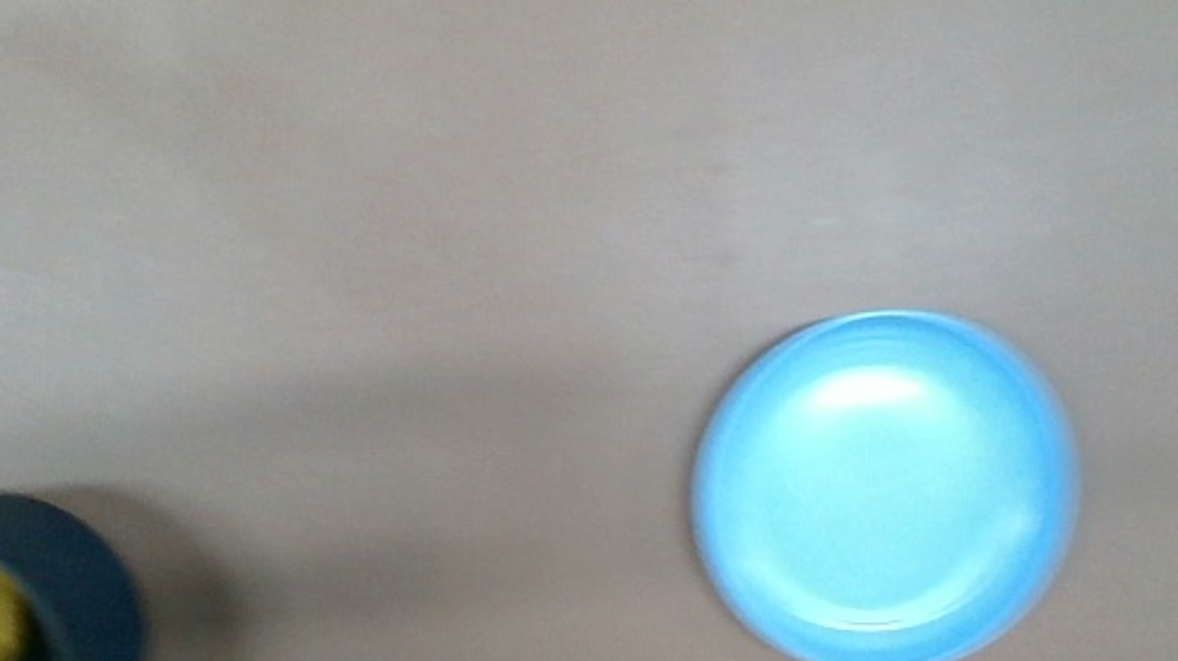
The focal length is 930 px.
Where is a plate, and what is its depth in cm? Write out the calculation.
Position in the image: (885, 469)
Endpoints: (693, 491), (1075, 491)
Span in the image = 1075 - 693 = 382 px
Physical span ≈ 21.2 cm
Distance from the camera = focal length · physical span / span in the image = 930 · 21.2 / 382 = 51.6 cm
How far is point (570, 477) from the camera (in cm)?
51.8
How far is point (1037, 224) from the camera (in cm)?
50.8
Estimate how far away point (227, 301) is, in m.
0.50
